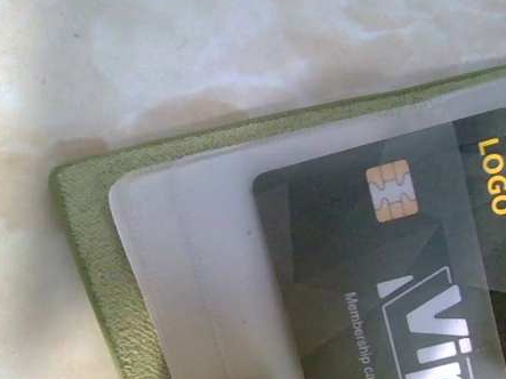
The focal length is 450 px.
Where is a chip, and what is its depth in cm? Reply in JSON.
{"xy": [392, 190], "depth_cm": 9.5}
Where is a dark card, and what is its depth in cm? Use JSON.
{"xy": [378, 304], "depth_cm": 9.4}
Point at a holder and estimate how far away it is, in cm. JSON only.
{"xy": [91, 259], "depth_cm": 8.2}
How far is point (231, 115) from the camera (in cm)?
9.5
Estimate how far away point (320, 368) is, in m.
0.092
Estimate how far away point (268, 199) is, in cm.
9.0
